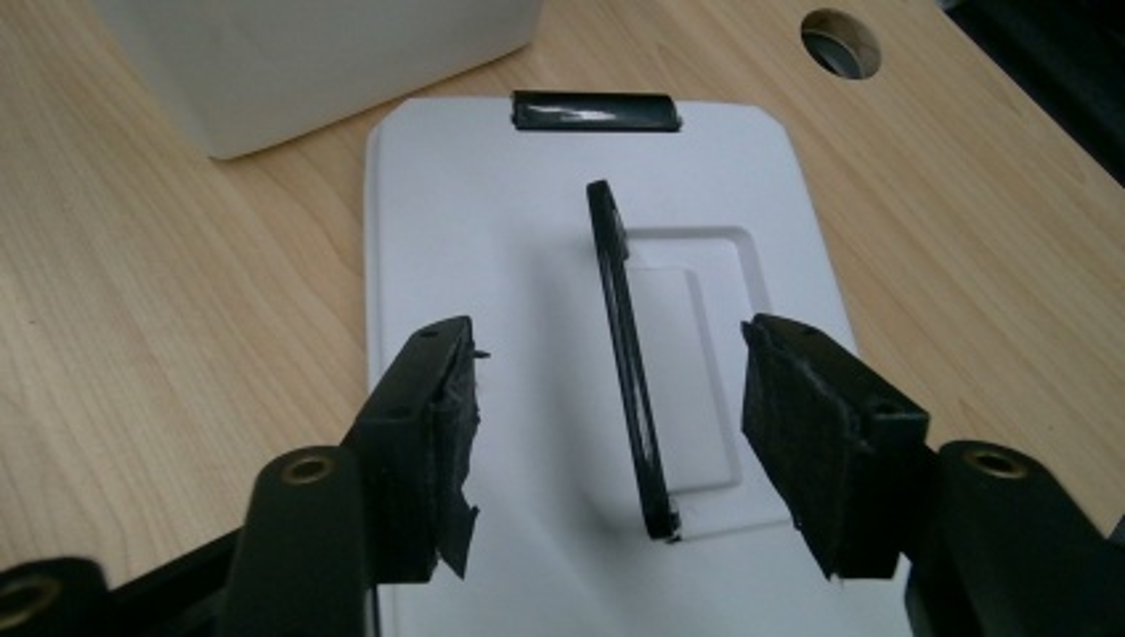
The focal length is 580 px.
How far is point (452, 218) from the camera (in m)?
0.200
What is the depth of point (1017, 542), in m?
0.055
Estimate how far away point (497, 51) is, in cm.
25.3
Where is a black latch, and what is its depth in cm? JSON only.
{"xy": [595, 110], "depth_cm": 22.2}
